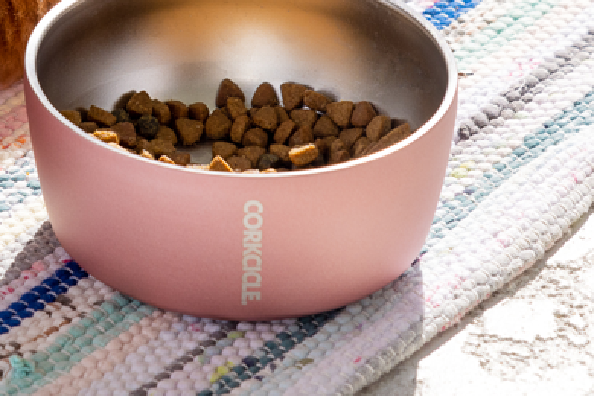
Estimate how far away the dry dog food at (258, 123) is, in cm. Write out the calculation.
Opposite edges: (71, 123), (413, 125)
True size ~ 13.3 cm
Size in pixels = sqrt((413 - 71)**2 + (125 - 123)**2) = 342 px
Focal length ~ 4320 px
Depth = focal length * true size / size in pixels = 4320 * 13.3 / 342 = 168.0 cm
